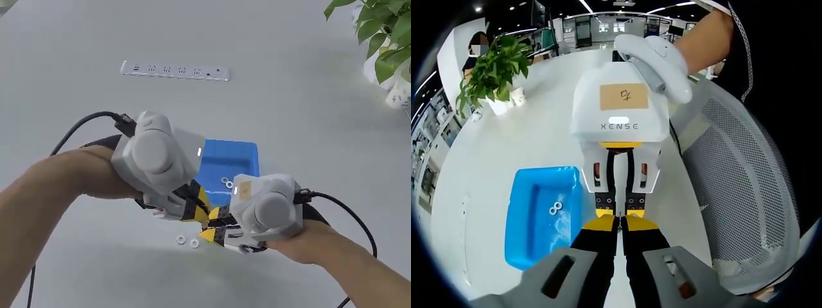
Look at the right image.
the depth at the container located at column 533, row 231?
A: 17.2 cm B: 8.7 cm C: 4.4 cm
A

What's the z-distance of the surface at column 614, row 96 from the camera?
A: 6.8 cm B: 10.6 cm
A

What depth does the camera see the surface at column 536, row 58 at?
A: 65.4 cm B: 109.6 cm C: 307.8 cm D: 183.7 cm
D

